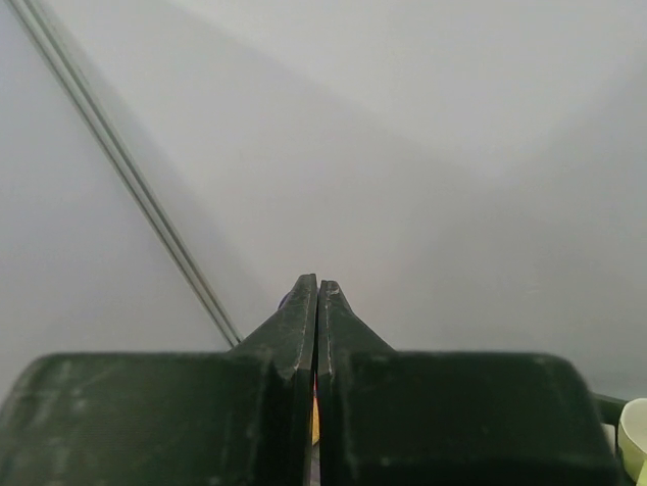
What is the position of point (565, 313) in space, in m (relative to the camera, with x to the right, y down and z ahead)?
(0.343, 0.100, 0.559)

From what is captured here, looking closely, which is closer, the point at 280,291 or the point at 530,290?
the point at 530,290

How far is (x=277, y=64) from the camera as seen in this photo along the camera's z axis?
51.8cm

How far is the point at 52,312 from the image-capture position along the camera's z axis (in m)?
0.657

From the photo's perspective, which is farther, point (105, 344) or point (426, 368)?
point (105, 344)

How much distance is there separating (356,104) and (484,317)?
1.245 feet

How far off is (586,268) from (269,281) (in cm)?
53.7

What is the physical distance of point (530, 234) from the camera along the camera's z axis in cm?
51.0

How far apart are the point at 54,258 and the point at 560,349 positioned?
32.33 inches

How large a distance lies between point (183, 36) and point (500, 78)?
1.378 feet

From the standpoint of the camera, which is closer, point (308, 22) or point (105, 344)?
point (308, 22)

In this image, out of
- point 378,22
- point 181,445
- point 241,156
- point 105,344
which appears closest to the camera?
point 181,445

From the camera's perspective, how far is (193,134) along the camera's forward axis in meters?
0.650

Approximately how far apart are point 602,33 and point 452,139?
0.169 metres

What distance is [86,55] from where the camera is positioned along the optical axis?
644 mm

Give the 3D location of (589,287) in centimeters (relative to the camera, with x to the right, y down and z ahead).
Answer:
(35.0, 5.8, 52.0)

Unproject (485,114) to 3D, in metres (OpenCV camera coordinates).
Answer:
(0.183, -0.145, 0.448)

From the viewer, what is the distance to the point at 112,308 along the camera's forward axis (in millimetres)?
744

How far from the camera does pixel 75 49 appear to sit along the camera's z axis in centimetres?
64.6

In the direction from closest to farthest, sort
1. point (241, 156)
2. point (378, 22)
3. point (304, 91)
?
point (378, 22)
point (304, 91)
point (241, 156)

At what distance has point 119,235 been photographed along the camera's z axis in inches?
29.70

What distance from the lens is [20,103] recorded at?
62.0 centimetres

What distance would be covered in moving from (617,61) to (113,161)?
760mm
